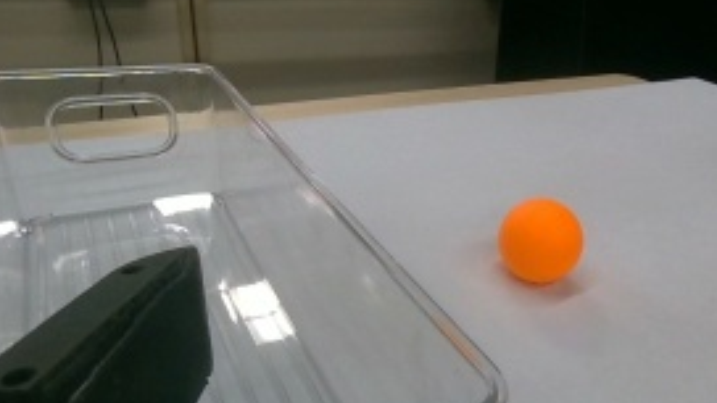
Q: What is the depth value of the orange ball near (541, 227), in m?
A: 0.260 meters
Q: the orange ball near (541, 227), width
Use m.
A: 0.037 meters
